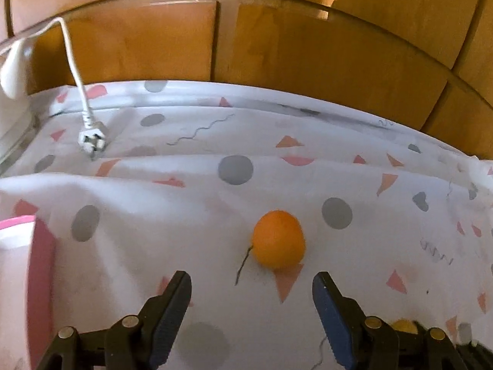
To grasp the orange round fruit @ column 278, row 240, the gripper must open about 3 cm.
